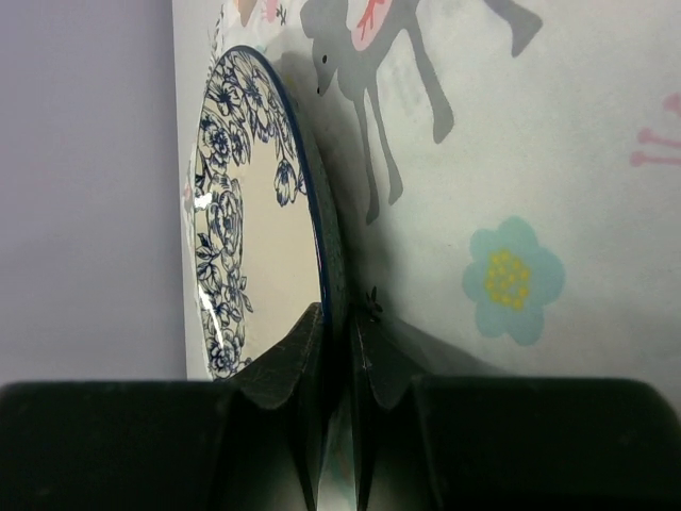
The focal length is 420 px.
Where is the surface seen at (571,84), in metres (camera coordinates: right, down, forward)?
(0.042, -0.030, 0.073)

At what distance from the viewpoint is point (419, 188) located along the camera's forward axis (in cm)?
11.1

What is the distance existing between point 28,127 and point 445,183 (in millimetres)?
561

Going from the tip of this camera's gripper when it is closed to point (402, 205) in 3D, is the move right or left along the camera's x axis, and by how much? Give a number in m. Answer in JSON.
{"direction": "right", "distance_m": 0.018}

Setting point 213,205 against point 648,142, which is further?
point 213,205

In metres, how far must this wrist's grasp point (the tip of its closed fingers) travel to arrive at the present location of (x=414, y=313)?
0.038

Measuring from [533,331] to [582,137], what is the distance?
0.125 feet

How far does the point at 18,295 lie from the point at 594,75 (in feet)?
2.136

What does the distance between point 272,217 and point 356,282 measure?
7.3 cm

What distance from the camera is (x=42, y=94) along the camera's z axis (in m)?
0.483

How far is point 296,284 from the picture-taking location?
186 mm

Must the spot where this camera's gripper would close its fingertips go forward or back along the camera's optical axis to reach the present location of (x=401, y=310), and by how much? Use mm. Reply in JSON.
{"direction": "back", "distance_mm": 27}

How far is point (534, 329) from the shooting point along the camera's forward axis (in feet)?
0.276

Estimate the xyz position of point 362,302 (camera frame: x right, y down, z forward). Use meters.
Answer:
(0.009, 0.017, 0.142)

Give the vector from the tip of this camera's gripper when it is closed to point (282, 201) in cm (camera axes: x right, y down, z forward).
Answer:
(-2.4, -4.4, 3.9)

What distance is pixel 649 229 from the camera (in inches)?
2.54

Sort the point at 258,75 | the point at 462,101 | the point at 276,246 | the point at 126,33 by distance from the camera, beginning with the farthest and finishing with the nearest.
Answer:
the point at 126,33 → the point at 276,246 → the point at 258,75 → the point at 462,101

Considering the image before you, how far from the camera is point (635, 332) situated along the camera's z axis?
67 millimetres

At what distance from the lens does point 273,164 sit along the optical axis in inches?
7.59

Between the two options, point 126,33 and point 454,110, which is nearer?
point 454,110

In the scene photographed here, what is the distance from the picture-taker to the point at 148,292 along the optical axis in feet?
1.972

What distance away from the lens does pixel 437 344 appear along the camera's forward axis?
0.110m

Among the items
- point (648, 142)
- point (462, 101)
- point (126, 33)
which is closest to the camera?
point (648, 142)

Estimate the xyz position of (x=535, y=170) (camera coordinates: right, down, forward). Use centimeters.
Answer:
(3.9, -1.6, 8.1)

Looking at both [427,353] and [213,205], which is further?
[213,205]

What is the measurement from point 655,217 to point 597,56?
0.028m

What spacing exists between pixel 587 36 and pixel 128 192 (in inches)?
22.83
